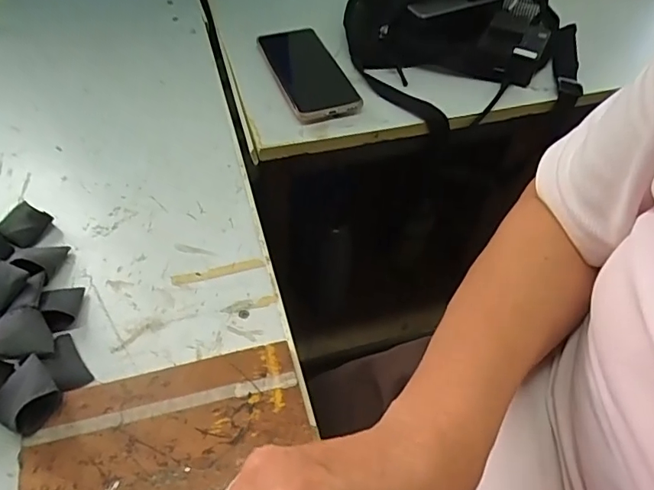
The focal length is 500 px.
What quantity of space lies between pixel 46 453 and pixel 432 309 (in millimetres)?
838

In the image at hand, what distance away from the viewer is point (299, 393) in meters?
0.34

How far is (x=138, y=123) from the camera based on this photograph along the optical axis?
20.84 inches

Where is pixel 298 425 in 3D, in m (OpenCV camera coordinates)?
(-0.019, 0.117, 0.325)

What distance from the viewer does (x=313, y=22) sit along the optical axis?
0.60 m

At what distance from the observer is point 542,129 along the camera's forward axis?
59.1 centimetres

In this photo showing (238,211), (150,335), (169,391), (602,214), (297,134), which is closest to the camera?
(602,214)

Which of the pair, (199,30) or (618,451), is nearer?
(618,451)

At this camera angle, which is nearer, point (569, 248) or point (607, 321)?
point (607, 321)

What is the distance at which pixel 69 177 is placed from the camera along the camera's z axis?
18.56 inches

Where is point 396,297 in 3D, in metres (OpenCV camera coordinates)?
(0.139, 0.105, 1.005)

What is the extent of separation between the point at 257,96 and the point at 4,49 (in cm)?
32.5

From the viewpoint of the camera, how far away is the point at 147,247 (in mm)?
423

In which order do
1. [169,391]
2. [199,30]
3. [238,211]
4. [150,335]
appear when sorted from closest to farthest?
[169,391] < [150,335] < [238,211] < [199,30]

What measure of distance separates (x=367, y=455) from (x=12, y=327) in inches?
10.89

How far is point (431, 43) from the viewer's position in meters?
0.58

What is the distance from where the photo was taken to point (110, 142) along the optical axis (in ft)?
1.66

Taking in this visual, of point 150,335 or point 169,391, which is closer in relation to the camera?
point 169,391

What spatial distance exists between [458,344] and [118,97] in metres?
0.48

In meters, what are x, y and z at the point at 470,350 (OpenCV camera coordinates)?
(0.070, 0.052, 0.246)

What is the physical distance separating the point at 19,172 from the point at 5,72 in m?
0.17

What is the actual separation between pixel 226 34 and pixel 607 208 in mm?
507

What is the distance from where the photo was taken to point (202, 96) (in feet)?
1.82
